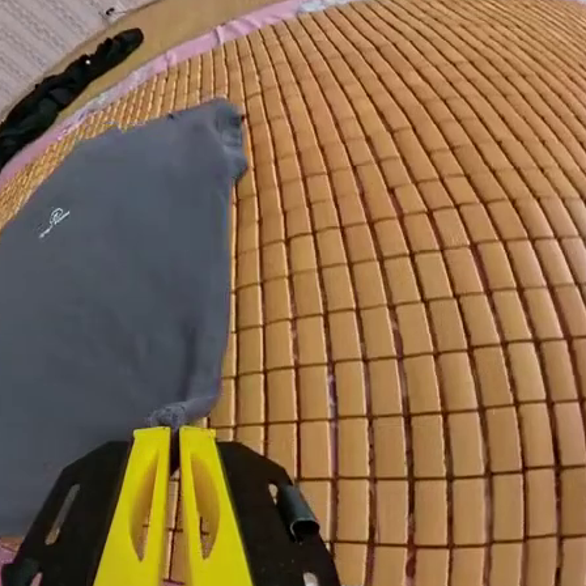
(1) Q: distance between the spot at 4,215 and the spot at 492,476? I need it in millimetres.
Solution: 896 millimetres.
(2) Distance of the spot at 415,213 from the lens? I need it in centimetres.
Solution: 30.1 centimetres.
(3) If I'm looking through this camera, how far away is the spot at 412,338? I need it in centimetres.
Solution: 24.6 centimetres.
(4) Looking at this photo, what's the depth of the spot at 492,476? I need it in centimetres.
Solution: 18.9 centimetres.
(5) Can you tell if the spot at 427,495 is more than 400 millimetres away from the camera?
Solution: No.
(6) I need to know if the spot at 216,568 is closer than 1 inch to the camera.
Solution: No.
